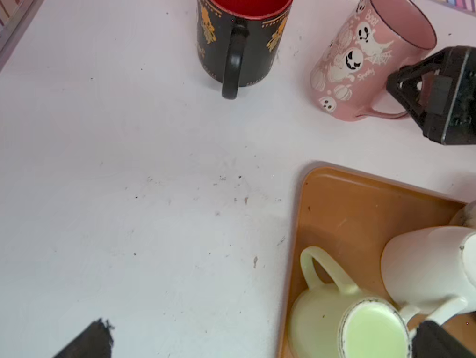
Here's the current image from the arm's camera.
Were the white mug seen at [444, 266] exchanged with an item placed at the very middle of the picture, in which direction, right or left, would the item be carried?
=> Right.
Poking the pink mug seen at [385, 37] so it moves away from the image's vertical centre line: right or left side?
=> Left.
